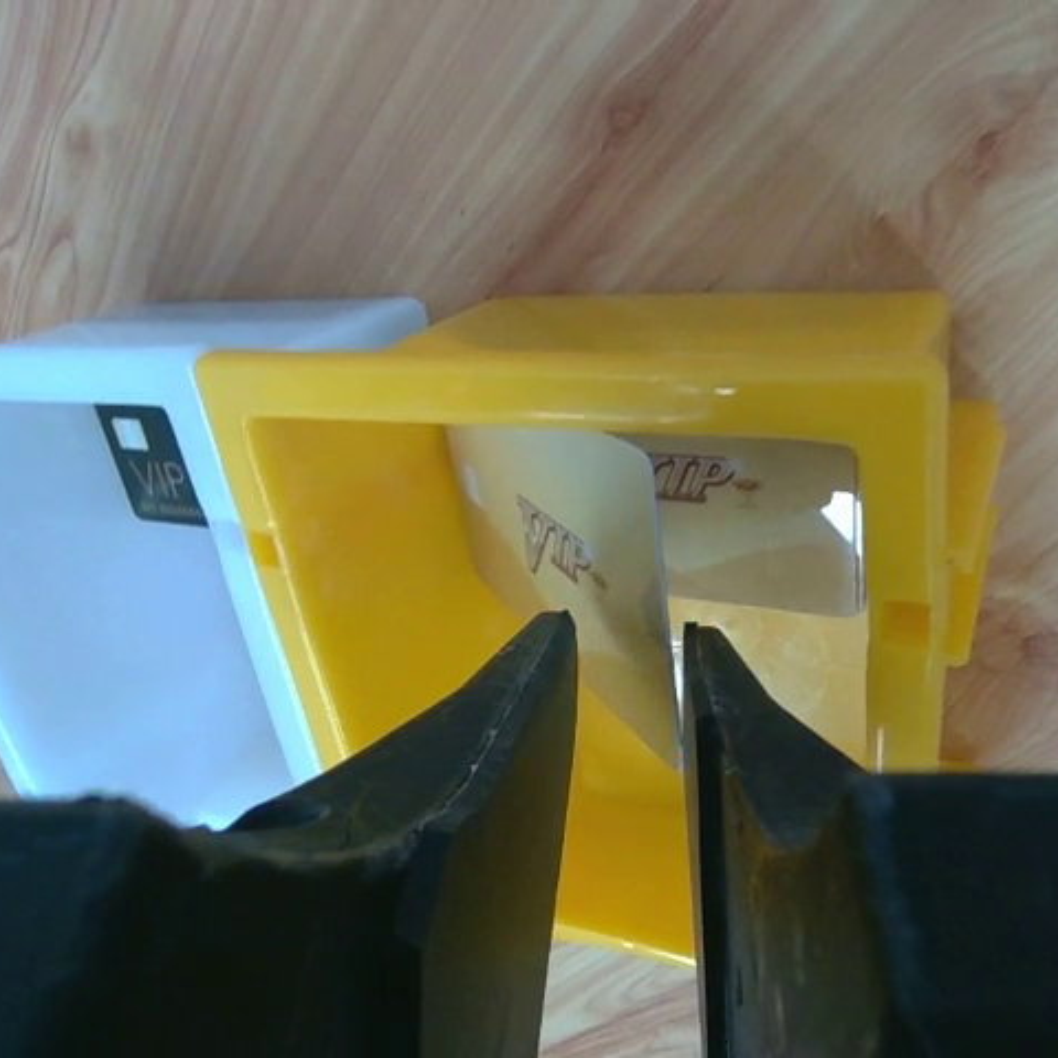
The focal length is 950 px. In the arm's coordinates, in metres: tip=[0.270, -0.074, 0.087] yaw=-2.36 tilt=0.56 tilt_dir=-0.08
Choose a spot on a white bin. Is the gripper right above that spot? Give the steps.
White bin: pixel (98, 611)
Going straight down, the gripper lands at: (712, 533)
Offset right in the picture: about -0.174 m
Offset up in the picture: about -0.052 m
Picture right, in the arm's axes = (cos(yaw), sin(yaw)) = (cos(-2.36), sin(-2.36)) = (-0.710, -0.704)
Picture up, in the arm's axes = (-sin(yaw), cos(yaw)) = (0.704, -0.710)
Move = offset right * picture right + offset up * picture up = -0.174 * (-0.710, -0.704) + (-0.052) * (0.704, -0.710) = (0.087, 0.159) m
Goal = tip + move = (0.270, -0.074) + (0.087, 0.159) = (0.357, 0.085) m
Distance to move = sqrt(0.087^2 + 0.159^2) = 0.181 m
Lined up (within 0.02 m)? 0.181 >= 0.02, so no
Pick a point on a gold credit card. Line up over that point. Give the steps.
Gold credit card: pixel (558, 483)
Going straight down, the gripper lands at: (712, 533)
Offset right in the picture: about -0.023 m
Offset up in the picture: about 0.014 m
Picture right, in the arm's axes = (cos(yaw), sin(yaw)) = (cos(-2.36), sin(-2.36)) = (-0.710, -0.704)
Picture up, in the arm's axes = (-sin(yaw), cos(yaw)) = (0.704, -0.710)
Move = offset right * picture right + offset up * picture up = -0.023 * (-0.710, -0.704) + 0.014 * (0.704, -0.710) = (0.026, 0.006) m
Goal = tip + move = (0.270, -0.074) + (0.026, 0.006) = (0.296, -0.068) m
Distance to move = sqrt(0.026^2 + 0.006^2) = 0.027 m
Lined up already (within 0.02 m)? 0.027 >= 0.02, so no
